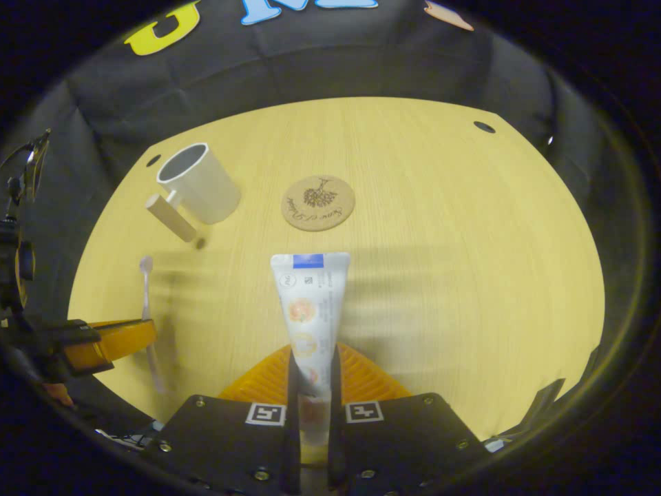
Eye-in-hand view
Which direction should the short beige rod-like handle be pushed, toward the camera or away from the camera, so it ends up the same distance from the lens as the toothpaste? -> toward the camera
If the toothpaste and the short beige rod-like handle were both pushed rightward across the camera's view, which of the short beige rod-like handle or the toothpaste would be in the lead? -> the toothpaste
Between the toothpaste and the cup, which has the larger pixel column number, counting from the image's left edge: the cup or the toothpaste? -> the toothpaste
Under the rule 'ignore the toothpaste unless it is the nearer of it and the cup to the lens', is the toothpaste ignored? -> no
Which side of the frame should the arm head for if it wants to touch the cup: right or left? -> left
Would a person facing the camera need to reach to their right to get the short beige rod-like handle? -> yes
